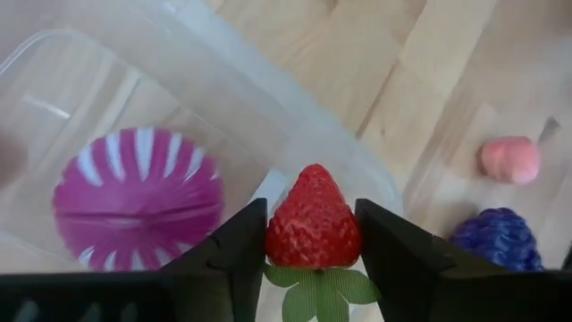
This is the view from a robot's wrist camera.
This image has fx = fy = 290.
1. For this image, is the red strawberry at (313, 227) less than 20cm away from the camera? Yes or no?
Yes.
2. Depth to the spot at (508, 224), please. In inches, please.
Approx. 6.7in.
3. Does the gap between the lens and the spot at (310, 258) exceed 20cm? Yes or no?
No.
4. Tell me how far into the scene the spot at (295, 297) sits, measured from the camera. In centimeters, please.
Approx. 8.3cm.
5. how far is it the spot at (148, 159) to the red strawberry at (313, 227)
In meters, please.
Approx. 0.056m.
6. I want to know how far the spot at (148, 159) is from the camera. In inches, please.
Approx. 3.6in.
